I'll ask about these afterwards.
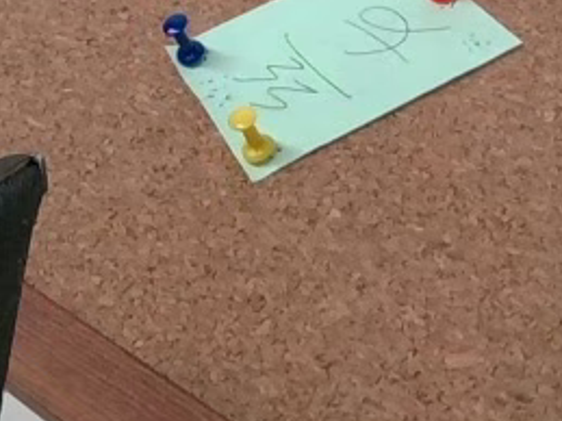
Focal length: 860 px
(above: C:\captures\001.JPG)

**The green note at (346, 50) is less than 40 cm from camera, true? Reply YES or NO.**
YES

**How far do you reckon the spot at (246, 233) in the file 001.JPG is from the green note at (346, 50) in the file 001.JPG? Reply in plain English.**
That's roughly 5.7 cm.

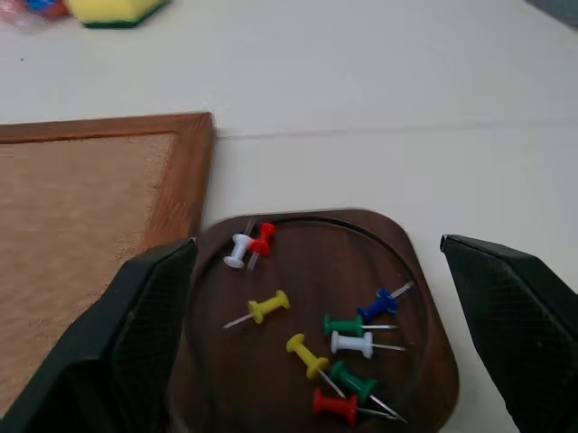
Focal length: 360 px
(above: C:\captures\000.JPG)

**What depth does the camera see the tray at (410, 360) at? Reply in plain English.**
Roughly 11.7 cm.

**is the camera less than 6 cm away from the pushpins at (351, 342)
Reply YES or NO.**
NO

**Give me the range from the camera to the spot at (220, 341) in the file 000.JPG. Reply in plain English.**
Somewhere near 12.5 cm.

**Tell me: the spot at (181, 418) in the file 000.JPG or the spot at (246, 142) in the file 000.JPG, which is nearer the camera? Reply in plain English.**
That would be the spot at (181, 418) in the file 000.JPG.

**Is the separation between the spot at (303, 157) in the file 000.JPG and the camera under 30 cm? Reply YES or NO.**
YES

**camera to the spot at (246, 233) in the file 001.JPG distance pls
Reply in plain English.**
18.5 cm.

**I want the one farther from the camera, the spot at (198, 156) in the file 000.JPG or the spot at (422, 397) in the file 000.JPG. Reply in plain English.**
The spot at (198, 156) in the file 000.JPG is further away.

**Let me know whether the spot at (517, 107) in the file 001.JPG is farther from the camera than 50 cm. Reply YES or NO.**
NO

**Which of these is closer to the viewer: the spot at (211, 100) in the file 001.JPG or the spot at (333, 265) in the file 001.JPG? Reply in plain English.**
Closer: the spot at (333, 265) in the file 001.JPG

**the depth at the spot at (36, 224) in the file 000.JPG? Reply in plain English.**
Its depth is about 16.1 cm.

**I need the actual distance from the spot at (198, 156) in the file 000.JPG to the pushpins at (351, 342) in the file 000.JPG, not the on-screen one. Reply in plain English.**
12.2 cm

